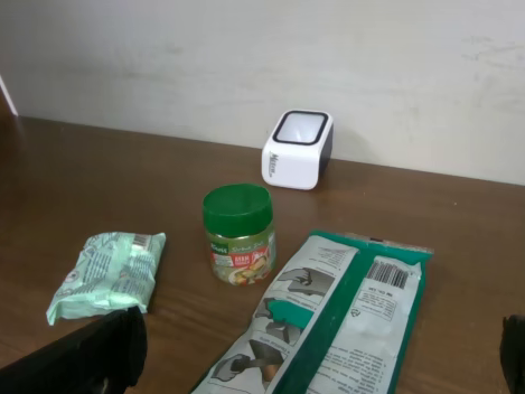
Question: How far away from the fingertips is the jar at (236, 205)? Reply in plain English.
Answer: Around 25.6 cm, I'd say.

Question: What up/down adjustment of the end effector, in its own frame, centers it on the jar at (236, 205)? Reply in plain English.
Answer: The gripper should go 7.4 cm down.

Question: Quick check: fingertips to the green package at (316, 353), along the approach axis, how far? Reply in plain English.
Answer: The green package at (316, 353): 13.1 cm.

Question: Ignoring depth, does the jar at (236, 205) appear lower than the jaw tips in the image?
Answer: No.

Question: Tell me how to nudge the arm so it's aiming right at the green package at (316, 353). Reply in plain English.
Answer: Slide 0.0 cm right and 14.9 cm down.

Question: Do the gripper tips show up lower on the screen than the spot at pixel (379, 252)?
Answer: Yes.

